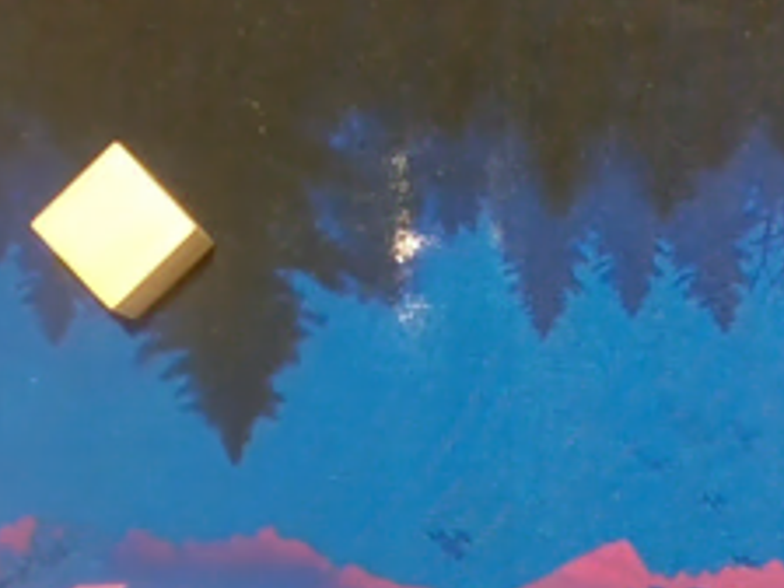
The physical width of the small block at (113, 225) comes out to three centimetres.
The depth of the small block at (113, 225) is thirty-nine centimetres.
